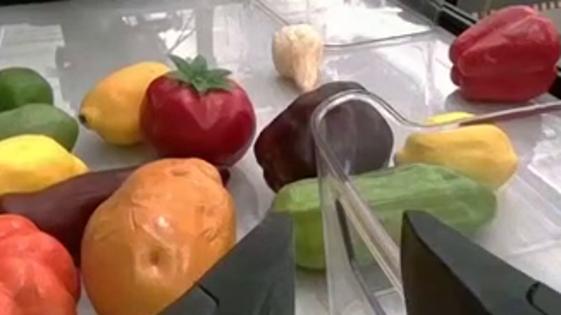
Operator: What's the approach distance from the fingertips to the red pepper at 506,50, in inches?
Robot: The red pepper at 506,50 is 12.8 inches ahead.
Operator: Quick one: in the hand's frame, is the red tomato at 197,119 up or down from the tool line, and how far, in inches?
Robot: You'd move 1.7 inches down.
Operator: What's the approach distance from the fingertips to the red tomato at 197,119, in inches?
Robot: The red tomato at 197,119 is 8.3 inches ahead.
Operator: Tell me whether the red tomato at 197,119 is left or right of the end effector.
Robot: Hmm, left.
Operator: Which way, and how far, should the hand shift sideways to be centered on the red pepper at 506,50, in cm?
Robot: Maybe 15.2 centimetres right.
